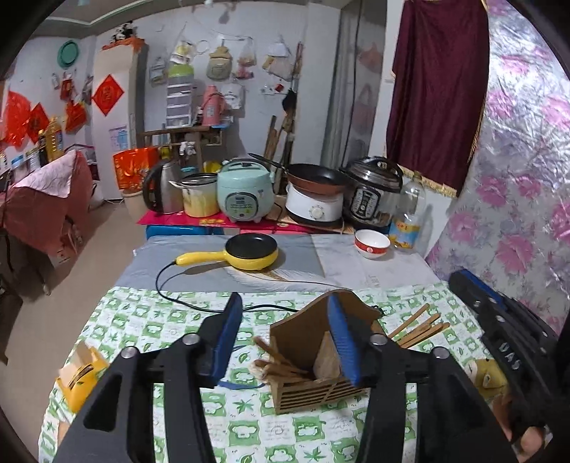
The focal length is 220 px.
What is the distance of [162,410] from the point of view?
219 mm

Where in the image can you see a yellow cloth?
(488,373)

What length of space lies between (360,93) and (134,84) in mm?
2260

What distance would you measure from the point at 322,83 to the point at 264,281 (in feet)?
6.491

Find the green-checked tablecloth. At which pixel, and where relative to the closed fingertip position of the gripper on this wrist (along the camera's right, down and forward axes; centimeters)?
(149, 320), offset (-28.6, 12.9, 24.4)

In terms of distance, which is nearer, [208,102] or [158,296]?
[158,296]

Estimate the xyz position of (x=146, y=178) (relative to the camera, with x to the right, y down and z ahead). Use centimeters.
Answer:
(-55.1, -25.3, 71.2)

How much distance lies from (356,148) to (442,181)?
1683mm

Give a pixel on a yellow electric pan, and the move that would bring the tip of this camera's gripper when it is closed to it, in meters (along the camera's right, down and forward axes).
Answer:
(253,251), offset (-0.089, -0.011, 0.459)

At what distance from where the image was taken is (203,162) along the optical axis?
1739 millimetres

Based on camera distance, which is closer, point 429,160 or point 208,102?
point 429,160

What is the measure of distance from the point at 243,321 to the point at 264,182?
1.604ft

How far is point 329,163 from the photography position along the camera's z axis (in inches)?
85.24

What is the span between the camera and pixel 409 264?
64.9cm

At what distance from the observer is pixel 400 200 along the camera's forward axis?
2.228 ft

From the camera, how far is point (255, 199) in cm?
72.9

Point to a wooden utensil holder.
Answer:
[310,358]

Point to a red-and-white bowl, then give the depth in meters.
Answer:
(371, 243), 0.661 meters

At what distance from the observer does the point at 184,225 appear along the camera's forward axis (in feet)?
2.542

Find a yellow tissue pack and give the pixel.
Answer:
(80, 373)

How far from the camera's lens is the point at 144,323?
1.196 feet

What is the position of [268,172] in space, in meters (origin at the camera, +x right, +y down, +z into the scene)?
(-0.063, -0.246, 0.746)
